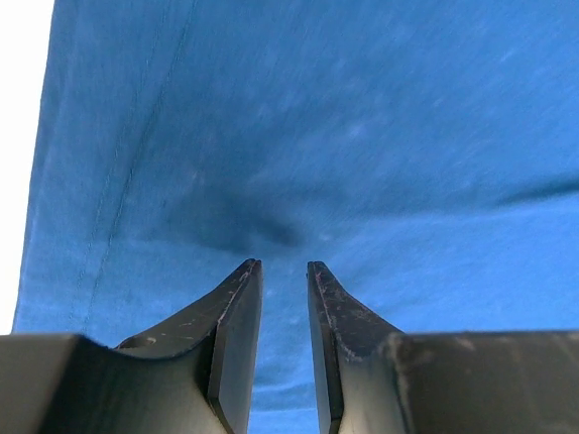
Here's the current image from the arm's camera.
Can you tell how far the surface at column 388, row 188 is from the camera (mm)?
I'd say 148 mm.

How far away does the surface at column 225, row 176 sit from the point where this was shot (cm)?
It's roughly 13.6 cm from the lens.

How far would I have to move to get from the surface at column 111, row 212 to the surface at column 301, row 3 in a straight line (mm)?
My estimate is 92 mm.

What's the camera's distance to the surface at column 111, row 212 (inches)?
Roughly 5.5 in from the viewpoint.

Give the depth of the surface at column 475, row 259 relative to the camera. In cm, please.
Estimated at 17.8 cm.

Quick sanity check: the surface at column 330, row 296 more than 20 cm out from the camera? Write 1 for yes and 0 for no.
0

